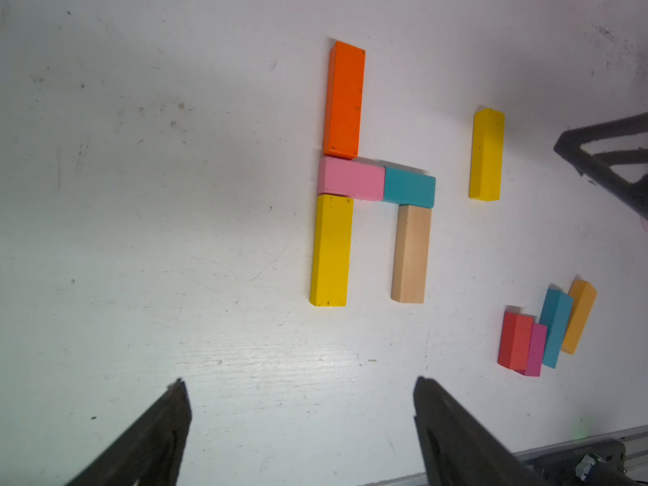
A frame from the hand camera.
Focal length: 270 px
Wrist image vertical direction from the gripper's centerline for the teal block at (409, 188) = up
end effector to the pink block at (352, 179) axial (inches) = 7
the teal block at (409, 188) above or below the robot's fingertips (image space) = above
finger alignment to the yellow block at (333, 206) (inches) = 1 to the right, 0 up
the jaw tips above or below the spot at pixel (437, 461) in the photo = above
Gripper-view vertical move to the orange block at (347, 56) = up
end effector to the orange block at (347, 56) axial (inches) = 8
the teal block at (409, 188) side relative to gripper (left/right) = right
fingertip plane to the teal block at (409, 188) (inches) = 7
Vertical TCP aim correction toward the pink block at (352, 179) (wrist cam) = up
